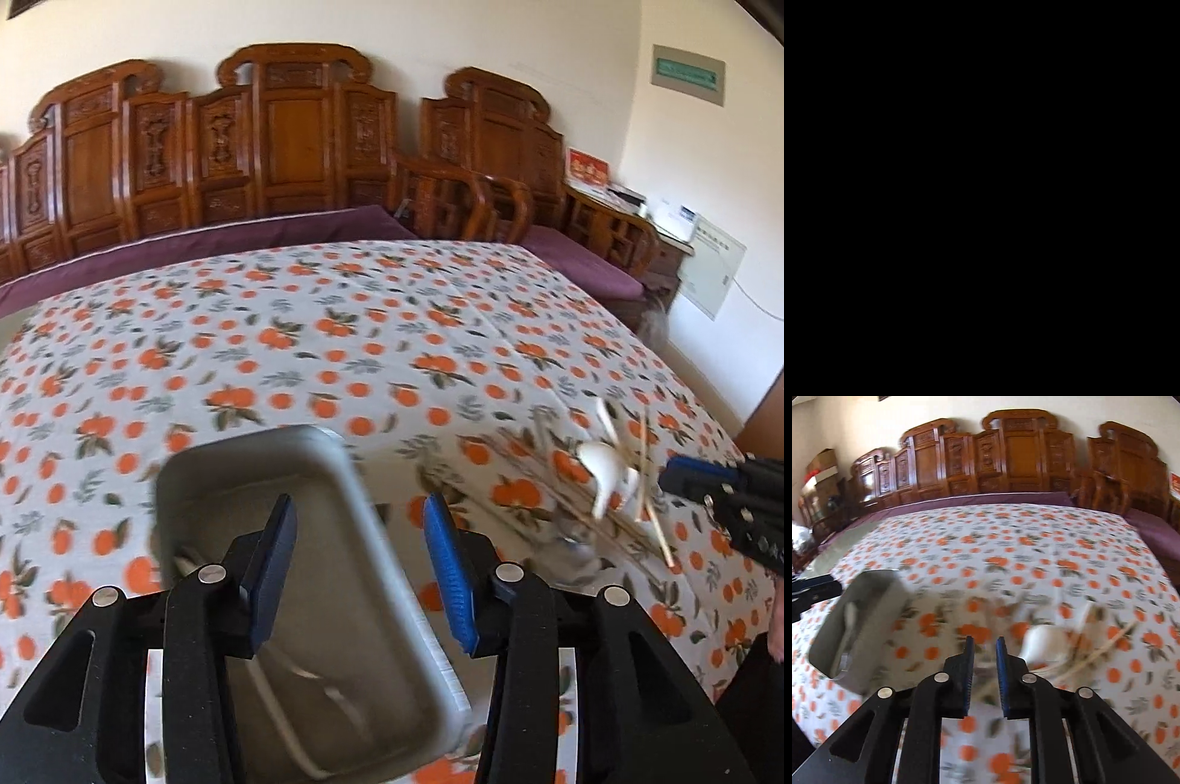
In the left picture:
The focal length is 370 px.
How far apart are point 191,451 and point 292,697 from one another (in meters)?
0.16

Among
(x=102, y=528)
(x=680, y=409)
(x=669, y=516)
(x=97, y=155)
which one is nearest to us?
(x=102, y=528)

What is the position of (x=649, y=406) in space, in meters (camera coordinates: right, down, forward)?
(0.333, 0.014, 0.393)

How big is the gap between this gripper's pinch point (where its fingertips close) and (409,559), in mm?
124

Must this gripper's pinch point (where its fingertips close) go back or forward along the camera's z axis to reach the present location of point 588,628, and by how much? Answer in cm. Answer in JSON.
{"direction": "back", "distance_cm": 6.9}

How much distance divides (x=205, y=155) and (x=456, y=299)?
1.00 m

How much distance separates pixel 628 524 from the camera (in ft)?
0.86

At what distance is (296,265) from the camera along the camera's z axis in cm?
53.6

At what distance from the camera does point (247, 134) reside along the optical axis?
91.6 centimetres

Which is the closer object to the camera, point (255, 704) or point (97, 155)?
point (255, 704)

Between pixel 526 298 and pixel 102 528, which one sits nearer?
pixel 102 528

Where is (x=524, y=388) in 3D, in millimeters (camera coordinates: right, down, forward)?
(141, -4, 378)

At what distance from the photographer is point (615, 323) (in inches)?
21.89

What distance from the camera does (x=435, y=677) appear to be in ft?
0.48

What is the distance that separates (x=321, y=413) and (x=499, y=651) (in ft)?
0.90

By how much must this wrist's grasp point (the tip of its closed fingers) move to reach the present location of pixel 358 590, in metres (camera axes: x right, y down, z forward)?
(-0.008, 0.081, 0.078)

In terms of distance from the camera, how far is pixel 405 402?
0.34 meters

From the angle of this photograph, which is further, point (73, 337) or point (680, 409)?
point (680, 409)

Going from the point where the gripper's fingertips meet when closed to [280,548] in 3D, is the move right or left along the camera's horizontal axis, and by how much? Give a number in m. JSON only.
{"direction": "left", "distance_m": 0.020}

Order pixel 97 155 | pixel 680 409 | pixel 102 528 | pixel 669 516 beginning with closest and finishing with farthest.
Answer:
pixel 102 528, pixel 669 516, pixel 680 409, pixel 97 155

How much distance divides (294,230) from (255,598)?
105.4 centimetres

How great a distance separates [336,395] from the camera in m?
0.33

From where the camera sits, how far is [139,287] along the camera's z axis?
0.46m

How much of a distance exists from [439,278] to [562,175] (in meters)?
1.36

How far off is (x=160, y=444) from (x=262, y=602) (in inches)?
9.99

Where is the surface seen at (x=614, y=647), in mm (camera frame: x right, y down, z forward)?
(44, 47, 49)

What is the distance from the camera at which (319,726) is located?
0.455ft
